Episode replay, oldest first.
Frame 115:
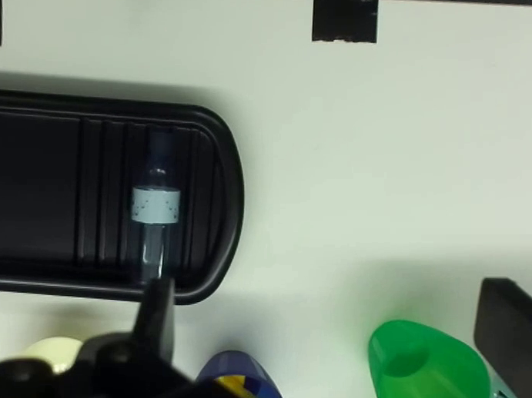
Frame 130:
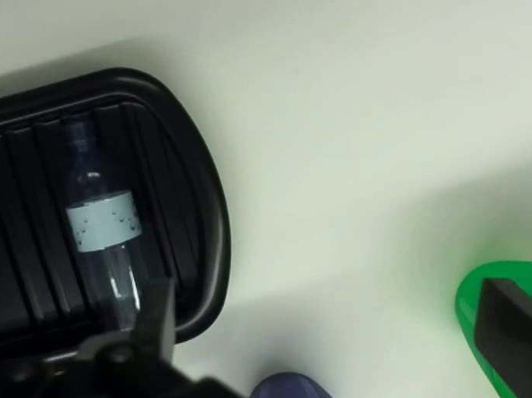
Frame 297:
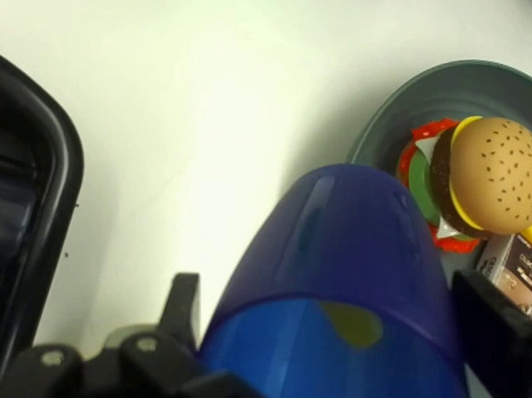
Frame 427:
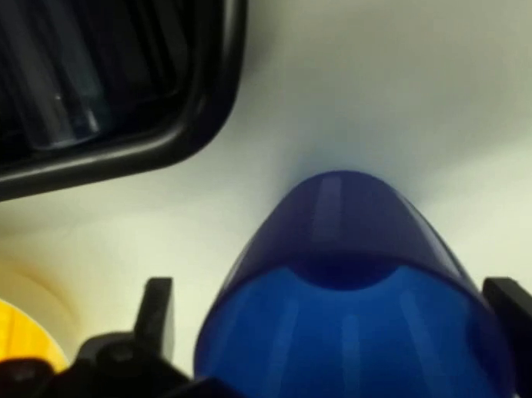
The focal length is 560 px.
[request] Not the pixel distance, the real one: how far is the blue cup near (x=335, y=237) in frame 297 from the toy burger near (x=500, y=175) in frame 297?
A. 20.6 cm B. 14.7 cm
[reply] A
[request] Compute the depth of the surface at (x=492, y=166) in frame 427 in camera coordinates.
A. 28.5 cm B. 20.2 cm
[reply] B
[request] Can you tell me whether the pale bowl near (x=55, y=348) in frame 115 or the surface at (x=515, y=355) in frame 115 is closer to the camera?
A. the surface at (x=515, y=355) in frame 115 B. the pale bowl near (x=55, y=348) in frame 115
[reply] A
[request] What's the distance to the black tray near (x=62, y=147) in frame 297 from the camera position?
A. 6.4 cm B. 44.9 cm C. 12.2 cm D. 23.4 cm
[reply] D
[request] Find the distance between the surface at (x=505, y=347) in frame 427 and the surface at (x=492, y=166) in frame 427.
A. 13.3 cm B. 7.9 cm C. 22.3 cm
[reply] B
